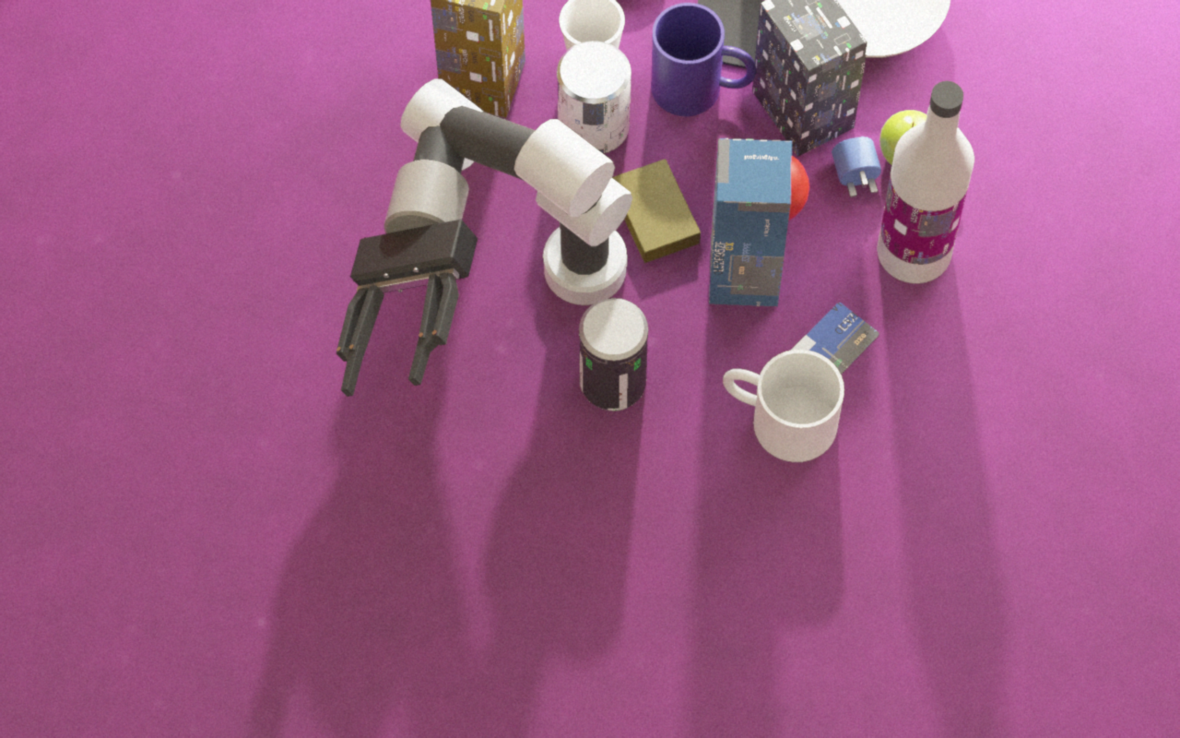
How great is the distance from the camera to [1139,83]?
9.486ft

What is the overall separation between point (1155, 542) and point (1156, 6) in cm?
61.8

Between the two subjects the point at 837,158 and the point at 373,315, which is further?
the point at 837,158

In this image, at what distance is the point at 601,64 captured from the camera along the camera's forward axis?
109.27 inches

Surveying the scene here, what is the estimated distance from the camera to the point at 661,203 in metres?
2.803

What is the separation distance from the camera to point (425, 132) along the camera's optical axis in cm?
269.5

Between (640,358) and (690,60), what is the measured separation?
41.0 cm

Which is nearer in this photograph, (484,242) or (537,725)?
(537,725)

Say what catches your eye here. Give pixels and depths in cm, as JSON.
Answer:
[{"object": "charger", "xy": [856, 163], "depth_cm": 280.9}, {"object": "box", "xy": [657, 211], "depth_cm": 279.9}]

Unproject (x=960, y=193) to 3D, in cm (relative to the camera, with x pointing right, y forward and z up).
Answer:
(35.5, 264.3, 16.9)

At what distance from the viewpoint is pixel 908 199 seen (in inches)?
104.37

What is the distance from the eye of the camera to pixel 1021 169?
284.7 cm

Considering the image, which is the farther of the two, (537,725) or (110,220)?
(110,220)

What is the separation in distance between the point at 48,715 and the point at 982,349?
98.1 centimetres

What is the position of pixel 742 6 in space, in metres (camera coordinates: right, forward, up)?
(0.162, 2.929, 0.385)

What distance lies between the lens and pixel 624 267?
9.076 feet

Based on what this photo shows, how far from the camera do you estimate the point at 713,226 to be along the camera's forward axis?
2.676 meters

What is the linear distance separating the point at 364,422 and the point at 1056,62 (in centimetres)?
82.7
